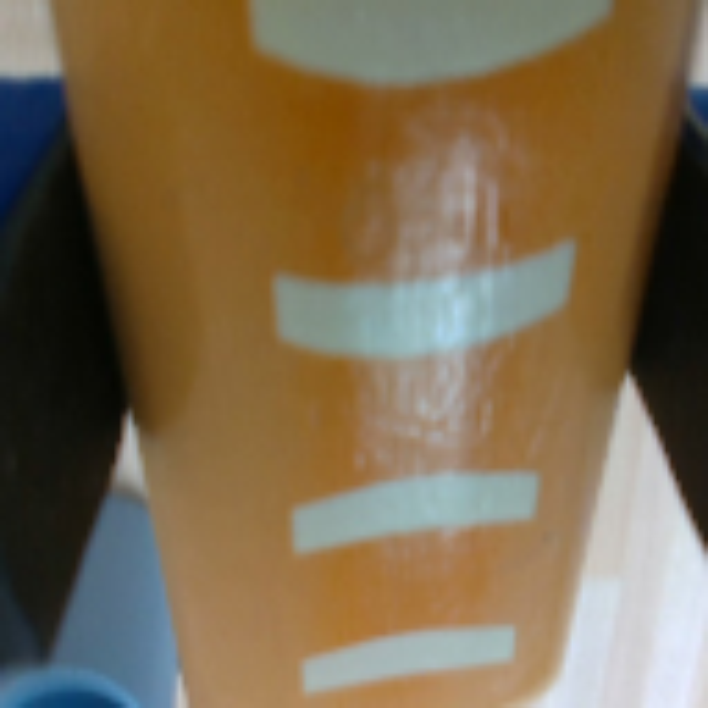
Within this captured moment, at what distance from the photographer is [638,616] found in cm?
44.0

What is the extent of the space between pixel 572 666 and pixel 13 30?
41.2 centimetres

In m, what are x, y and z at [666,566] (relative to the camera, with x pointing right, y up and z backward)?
(0.194, -0.100, -0.430)

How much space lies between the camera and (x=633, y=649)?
1.468 ft

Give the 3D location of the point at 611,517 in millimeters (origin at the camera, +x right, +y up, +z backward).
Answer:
(154, -74, -414)

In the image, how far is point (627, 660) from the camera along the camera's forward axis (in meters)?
0.450

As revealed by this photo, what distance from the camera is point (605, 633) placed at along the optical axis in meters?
0.441

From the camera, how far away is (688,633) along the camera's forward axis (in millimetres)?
448

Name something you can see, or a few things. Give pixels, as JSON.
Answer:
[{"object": "bread", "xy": [389, 334]}]

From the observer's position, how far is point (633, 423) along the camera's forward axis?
0.396 m

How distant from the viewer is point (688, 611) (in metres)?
0.443

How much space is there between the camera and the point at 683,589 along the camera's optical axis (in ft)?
1.433
